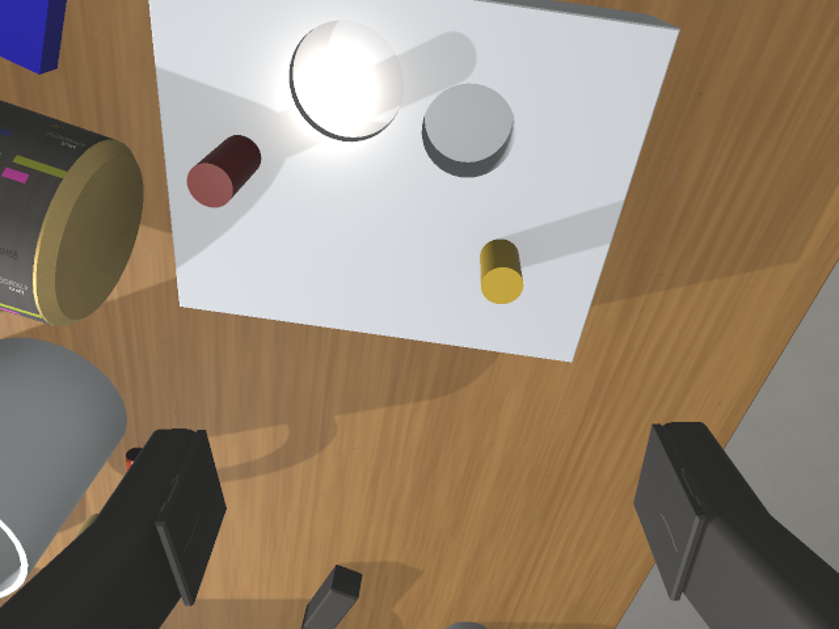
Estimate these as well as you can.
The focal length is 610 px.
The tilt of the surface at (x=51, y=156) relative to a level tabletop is 68 deg.
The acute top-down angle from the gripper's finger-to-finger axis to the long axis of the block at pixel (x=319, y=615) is 62 deg.
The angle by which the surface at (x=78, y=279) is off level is 90 deg.
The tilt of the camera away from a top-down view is 32 deg.
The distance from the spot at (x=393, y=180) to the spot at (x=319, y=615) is 30.2 cm.
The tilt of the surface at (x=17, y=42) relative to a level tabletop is 0 deg.
